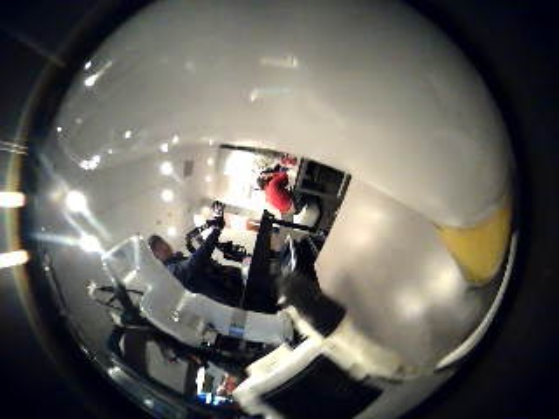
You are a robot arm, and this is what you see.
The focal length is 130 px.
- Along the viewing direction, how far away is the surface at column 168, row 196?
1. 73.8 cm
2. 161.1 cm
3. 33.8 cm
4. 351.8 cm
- 4
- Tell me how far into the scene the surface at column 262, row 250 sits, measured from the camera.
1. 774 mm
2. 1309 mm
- 1
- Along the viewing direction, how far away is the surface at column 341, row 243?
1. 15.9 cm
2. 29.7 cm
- 2
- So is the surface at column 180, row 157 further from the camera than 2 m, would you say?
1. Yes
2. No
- 1
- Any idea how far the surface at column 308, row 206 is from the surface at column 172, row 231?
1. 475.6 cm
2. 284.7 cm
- 1
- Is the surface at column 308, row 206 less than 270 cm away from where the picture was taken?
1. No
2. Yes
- 2
